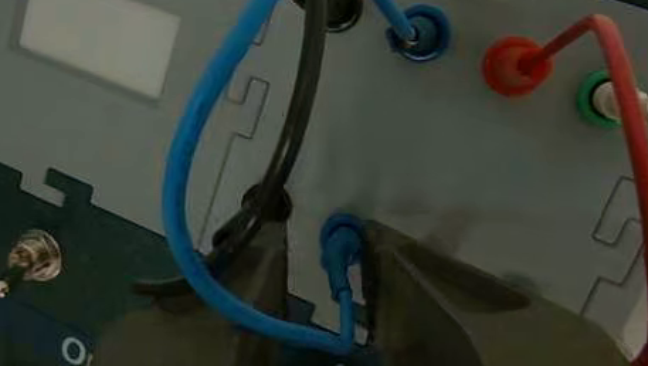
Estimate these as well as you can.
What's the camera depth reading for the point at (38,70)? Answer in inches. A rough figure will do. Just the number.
7
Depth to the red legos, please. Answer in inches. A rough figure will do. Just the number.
Not in the image.
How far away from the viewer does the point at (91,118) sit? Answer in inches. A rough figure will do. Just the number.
7
